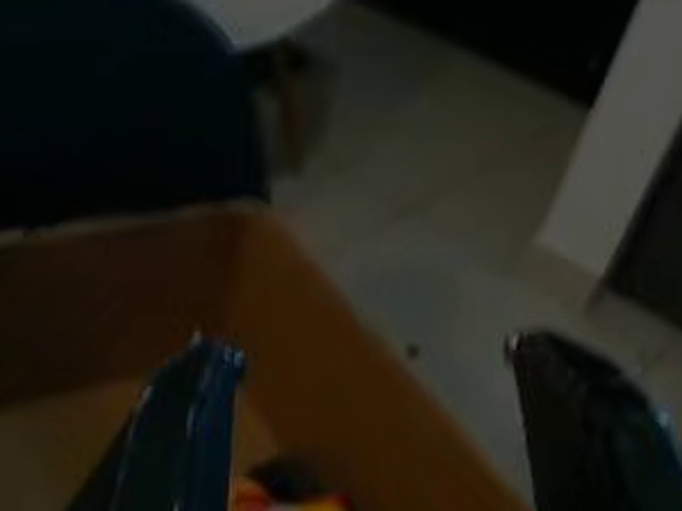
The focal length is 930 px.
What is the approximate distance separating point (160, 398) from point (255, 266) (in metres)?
0.691

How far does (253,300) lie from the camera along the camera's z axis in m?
0.794

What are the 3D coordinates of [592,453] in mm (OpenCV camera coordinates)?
(23, 18, 88)

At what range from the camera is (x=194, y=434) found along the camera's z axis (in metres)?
0.088

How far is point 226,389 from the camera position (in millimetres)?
100

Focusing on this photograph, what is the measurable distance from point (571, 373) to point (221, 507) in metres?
0.038

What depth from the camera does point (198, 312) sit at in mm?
811

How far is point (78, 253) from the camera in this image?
698 mm

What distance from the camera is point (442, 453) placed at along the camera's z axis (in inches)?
24.47

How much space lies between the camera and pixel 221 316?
2.715 feet

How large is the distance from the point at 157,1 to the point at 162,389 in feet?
2.217

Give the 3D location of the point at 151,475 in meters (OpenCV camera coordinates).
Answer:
(-0.017, 0.020, 0.083)

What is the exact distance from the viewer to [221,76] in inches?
29.98

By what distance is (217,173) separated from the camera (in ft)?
2.536

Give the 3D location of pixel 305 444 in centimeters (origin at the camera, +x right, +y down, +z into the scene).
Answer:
(-2.9, 15.3, 75.2)

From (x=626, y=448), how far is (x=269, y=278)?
690mm
